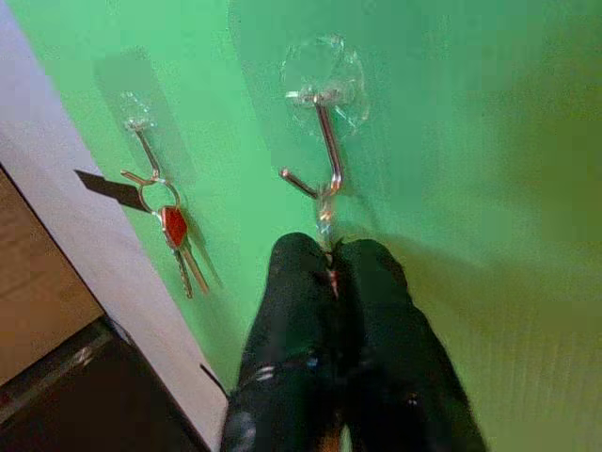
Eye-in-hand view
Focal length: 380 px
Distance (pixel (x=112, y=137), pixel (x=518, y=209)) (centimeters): 18
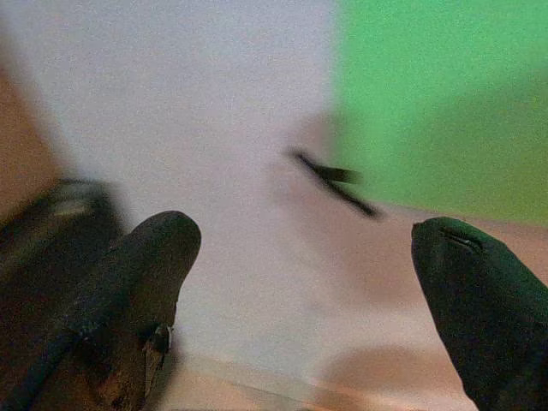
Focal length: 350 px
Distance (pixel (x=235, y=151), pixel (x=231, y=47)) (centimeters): 12
